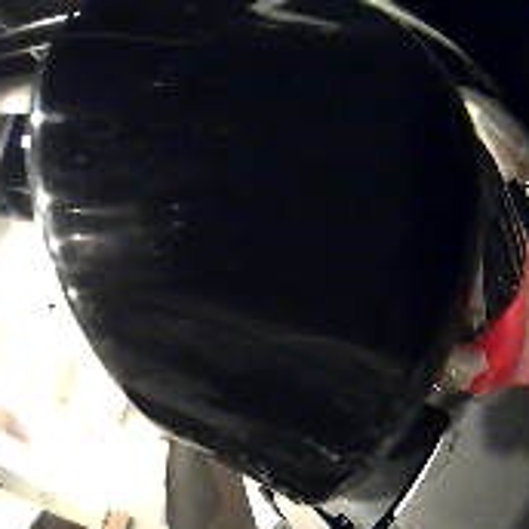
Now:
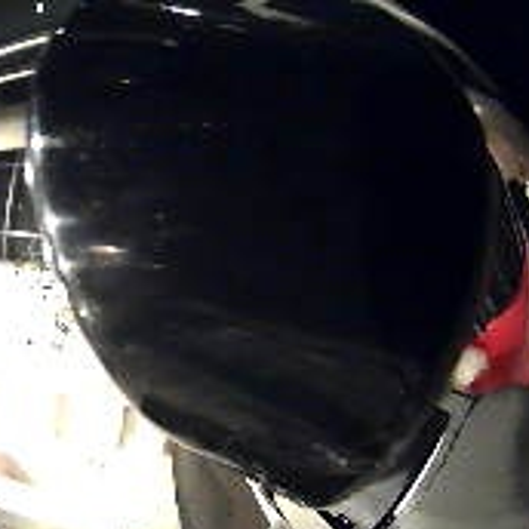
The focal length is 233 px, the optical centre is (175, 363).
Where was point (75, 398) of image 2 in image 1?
[86, 367]
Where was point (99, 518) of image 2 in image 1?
[89, 487]
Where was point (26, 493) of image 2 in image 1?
[22, 451]
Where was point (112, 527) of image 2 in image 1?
[102, 500]
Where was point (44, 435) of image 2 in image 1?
[50, 398]
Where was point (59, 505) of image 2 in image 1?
[52, 469]
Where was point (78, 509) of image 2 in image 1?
[70, 475]
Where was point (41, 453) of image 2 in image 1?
[43, 415]
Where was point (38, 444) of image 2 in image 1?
[42, 406]
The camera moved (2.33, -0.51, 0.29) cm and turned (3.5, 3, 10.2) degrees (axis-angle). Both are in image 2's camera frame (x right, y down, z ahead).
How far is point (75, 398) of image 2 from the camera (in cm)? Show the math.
Same point in image 1: (86, 367)
Lens distortion: small
Without the rotation = (86, 367) rotated by (-3.5, -3, -10.2) degrees = (75, 399)
Disparity in y = 399 - 398 = 1 px, too small to triangulate
Depth by eye ≈ 325.7 cm
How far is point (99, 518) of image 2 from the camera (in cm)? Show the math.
Same point in image 1: (89, 487)
Lens distortion: too large to triangulate
Depth by eye ≈ 240.8 cm
